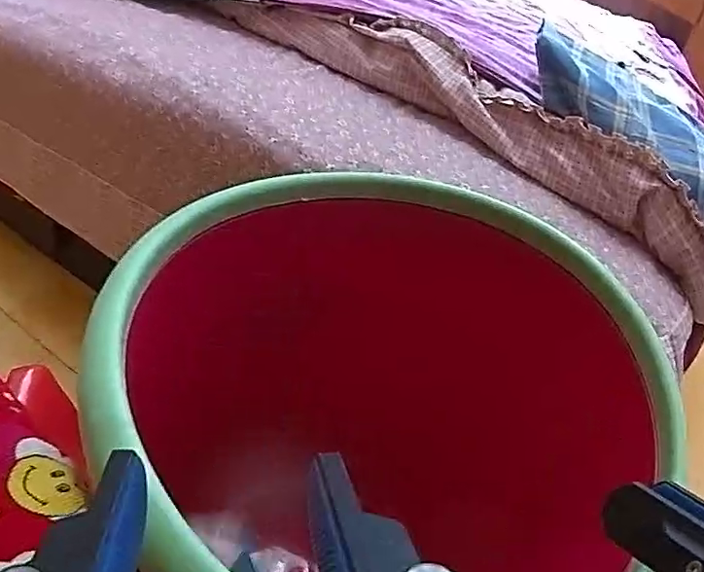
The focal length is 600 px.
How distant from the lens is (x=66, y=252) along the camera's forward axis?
91.1cm

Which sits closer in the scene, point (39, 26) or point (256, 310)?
point (256, 310)

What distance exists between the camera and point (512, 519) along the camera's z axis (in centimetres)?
30.7

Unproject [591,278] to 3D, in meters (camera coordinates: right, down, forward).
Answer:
(0.120, -0.005, 0.280)

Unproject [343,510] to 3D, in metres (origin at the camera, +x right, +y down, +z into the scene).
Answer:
(0.000, 0.038, 0.097)

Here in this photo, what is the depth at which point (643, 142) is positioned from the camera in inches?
22.24

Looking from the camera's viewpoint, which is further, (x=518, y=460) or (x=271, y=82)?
(x=271, y=82)

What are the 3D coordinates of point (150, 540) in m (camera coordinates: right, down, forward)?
(-0.050, 0.066, 0.139)

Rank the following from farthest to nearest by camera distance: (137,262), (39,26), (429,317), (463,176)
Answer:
(39,26), (463,176), (429,317), (137,262)

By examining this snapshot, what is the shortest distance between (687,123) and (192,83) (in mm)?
591

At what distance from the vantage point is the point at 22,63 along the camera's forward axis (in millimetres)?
716

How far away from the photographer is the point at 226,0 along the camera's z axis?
0.828 m

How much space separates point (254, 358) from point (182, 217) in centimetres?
11.0

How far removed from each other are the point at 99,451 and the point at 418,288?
21.0 centimetres

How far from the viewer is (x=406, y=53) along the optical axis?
0.672m

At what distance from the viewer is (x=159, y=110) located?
0.651 m

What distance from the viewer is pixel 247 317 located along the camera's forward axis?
300 mm

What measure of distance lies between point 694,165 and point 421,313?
0.416 meters

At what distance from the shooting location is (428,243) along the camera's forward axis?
1.028ft

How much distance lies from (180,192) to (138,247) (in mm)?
499

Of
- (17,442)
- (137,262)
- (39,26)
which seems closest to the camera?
(17,442)

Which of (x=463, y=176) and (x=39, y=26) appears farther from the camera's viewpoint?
(x=39, y=26)

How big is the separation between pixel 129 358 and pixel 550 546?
0.216 meters
